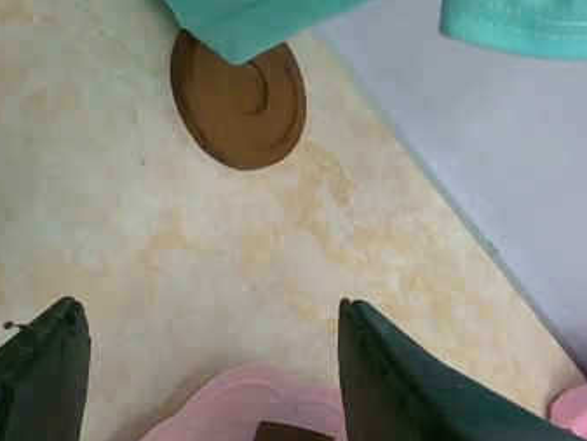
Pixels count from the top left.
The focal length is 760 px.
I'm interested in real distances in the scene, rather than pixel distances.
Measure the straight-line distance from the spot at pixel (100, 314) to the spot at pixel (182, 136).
around 0.126 m
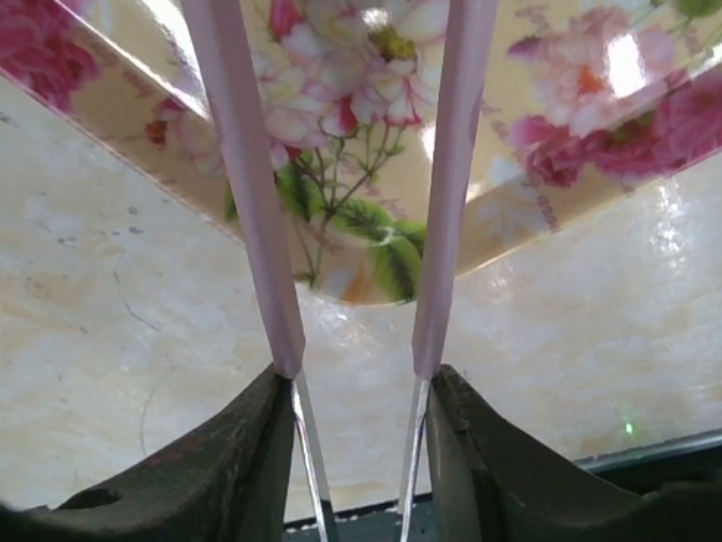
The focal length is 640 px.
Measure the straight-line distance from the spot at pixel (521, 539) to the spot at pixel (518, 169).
around 0.119 m
